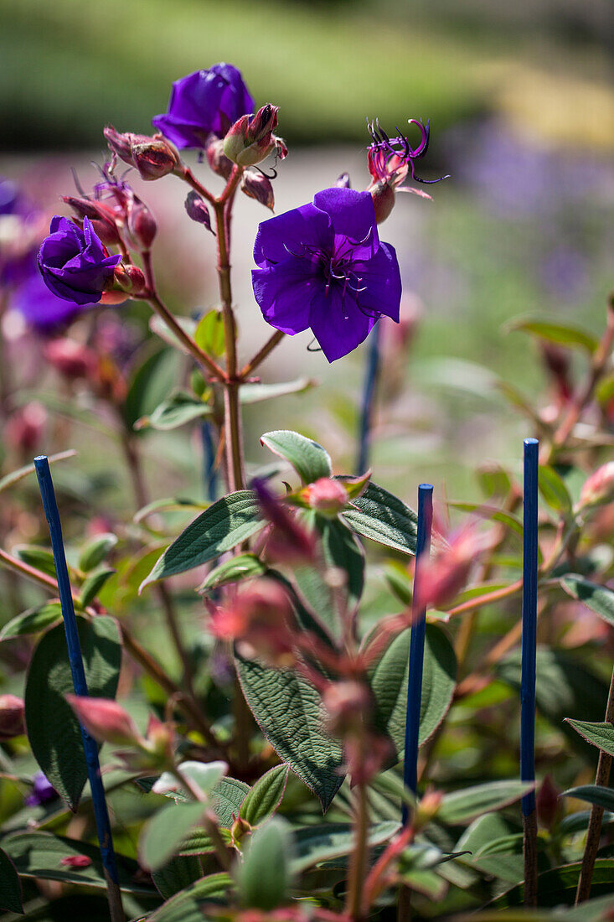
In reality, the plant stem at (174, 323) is 0.2 inches wide.
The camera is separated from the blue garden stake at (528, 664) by 24.4 inches.
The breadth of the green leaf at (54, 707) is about 1.7 inches.
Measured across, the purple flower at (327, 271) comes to 2.9 inches.
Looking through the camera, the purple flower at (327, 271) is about 26.2 inches away.
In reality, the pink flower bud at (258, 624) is 1.1 inches wide.
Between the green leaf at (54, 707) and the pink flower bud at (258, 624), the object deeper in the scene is the green leaf.
